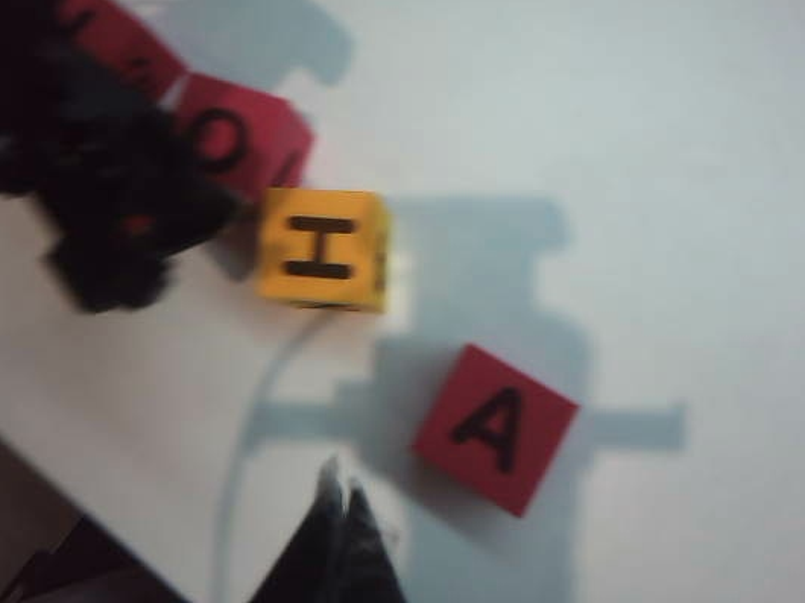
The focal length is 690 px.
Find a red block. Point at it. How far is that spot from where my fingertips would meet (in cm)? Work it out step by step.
Where the fingertips would meet: pixel (343, 505), depth ≈ 9.6 cm
Red block: pixel (252, 140), depth ≈ 31.1 cm
Ahead = object depth - fingertip depth = 31.1 - 9.6 = 21.5 cm
Right of the fingertips ≈ -6.1 cm
Down from the fingertips ≈ -8.0 cm
Total distance = √(ahead² + right² + down²) = √(21.5² + (-6.1)² + (-8.0)²) = 23.7 cm
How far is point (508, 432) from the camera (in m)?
0.28
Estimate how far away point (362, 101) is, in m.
0.36
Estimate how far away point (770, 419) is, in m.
0.31
